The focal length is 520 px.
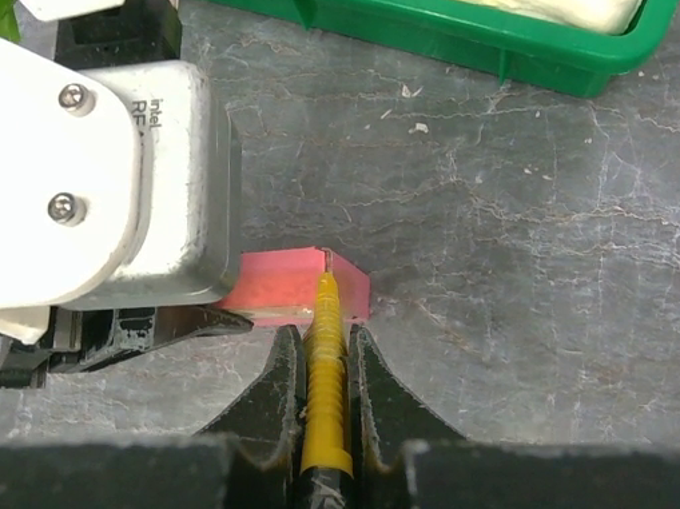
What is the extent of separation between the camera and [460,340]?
0.272m

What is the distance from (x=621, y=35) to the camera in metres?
0.242

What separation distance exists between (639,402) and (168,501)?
0.268 metres

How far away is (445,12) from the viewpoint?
0.809ft

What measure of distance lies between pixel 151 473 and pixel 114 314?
11.6cm

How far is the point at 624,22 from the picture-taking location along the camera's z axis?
234 mm

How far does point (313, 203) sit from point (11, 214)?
0.753 feet

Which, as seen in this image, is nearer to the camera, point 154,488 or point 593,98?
point 154,488

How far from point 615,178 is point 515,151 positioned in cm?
5.2

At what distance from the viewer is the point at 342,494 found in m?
0.080

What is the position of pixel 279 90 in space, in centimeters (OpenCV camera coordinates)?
(-3.8, -10.3, 33.4)

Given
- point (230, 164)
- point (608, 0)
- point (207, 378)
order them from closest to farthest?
1. point (230, 164)
2. point (608, 0)
3. point (207, 378)

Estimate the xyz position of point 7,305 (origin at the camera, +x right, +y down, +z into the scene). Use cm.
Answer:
(-5.4, 0.8, 8.4)

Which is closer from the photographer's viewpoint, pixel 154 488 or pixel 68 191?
pixel 154 488

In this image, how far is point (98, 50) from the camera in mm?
100

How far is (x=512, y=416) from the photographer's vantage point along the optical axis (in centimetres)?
25.7

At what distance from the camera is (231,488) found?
0.042 m

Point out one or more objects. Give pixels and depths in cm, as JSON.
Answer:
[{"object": "yellow utility knife", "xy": [325, 384], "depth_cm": 11.0}]
